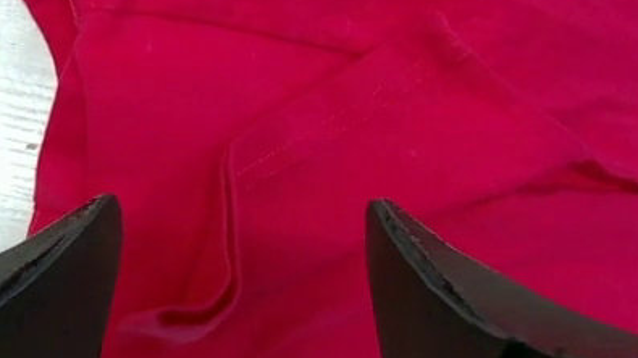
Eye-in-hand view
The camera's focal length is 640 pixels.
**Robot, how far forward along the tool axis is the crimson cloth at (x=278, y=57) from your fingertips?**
approximately 106mm

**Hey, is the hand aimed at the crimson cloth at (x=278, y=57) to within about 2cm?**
no

